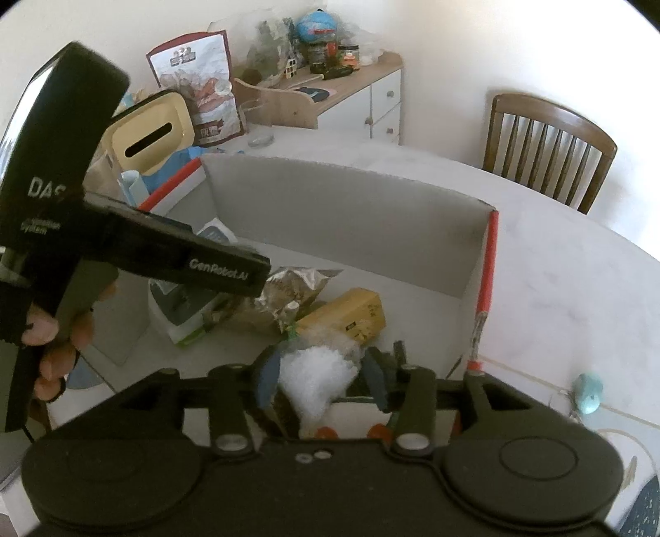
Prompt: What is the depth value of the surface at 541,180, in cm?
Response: 80.6 cm

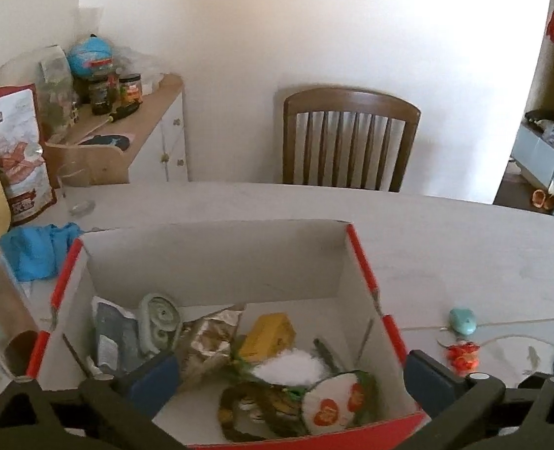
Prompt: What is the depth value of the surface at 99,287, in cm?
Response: 36.2 cm

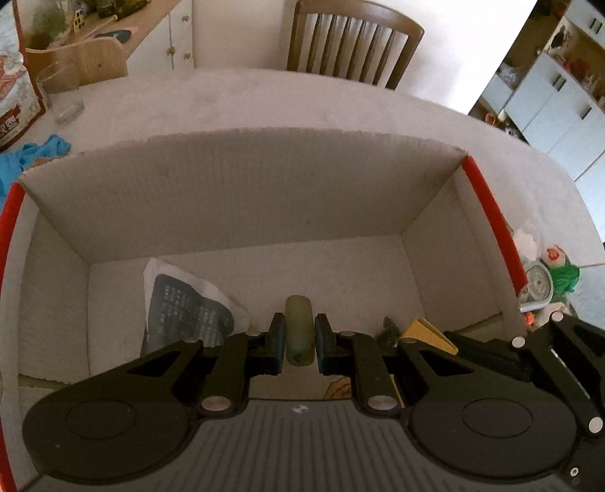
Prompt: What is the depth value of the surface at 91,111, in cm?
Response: 25.6 cm

